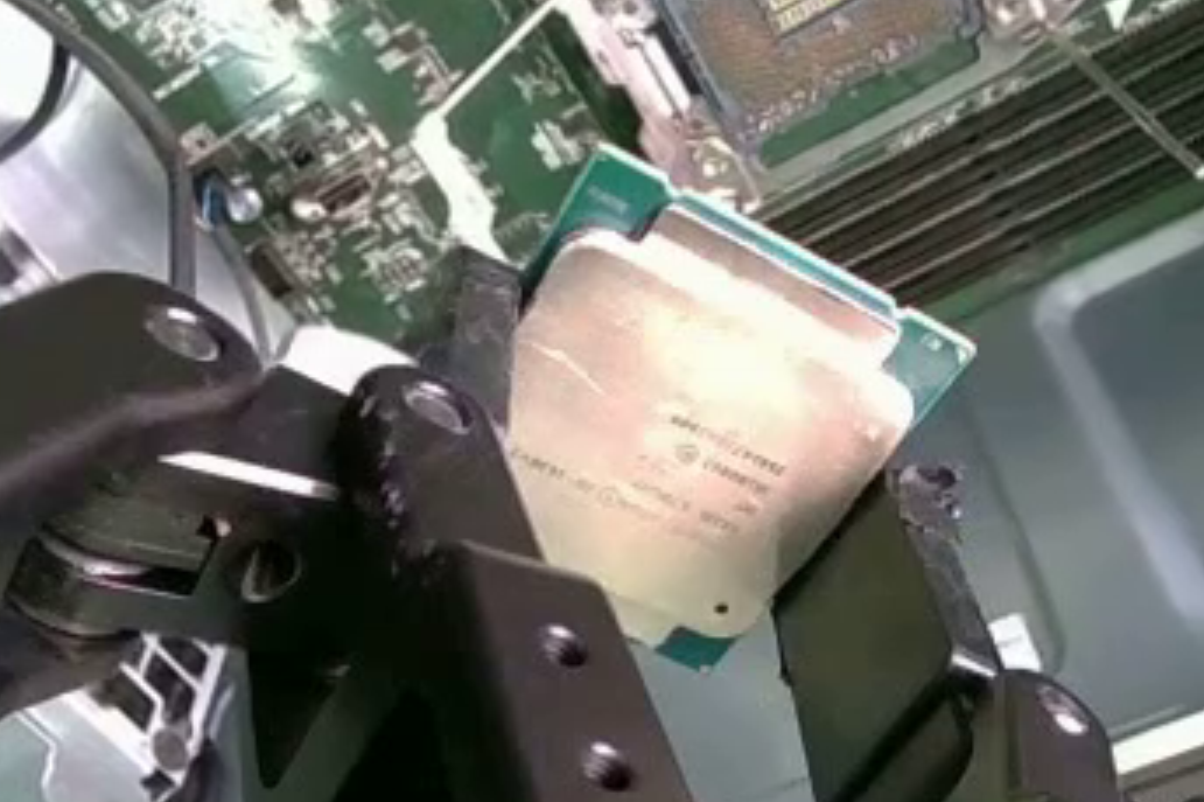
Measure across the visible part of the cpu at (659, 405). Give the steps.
Real size ≈ 4.1 cm
Opposite edges: (519, 321), (840, 514)
Size in the image = √((840 - 519)² + (514 - 321)²) = 375 px
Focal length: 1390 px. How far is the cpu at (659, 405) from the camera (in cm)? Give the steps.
Depth = focal length · real size / size in the image = 1390 · 4.1 / 375 = 15.2 cm
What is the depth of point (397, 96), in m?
0.31
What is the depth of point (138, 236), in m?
0.34
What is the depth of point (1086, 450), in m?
0.28
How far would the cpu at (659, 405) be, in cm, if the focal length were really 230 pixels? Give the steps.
Depth = focal length · real size / size in the image = 230 · 4.1 / 375 = 2.5 cm
